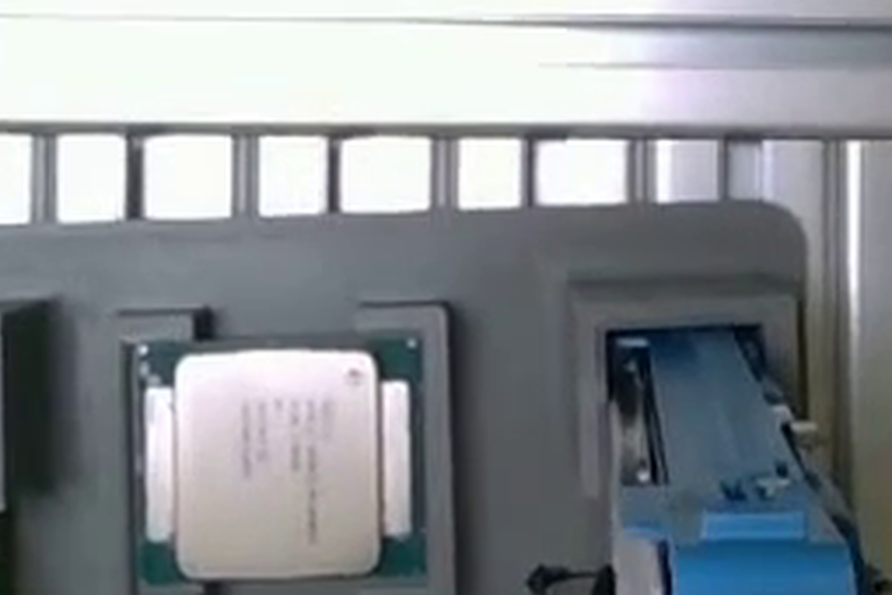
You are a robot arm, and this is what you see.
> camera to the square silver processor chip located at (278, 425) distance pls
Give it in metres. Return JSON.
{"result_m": 0.254}
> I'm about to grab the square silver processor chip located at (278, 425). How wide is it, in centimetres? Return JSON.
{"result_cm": 3.8}
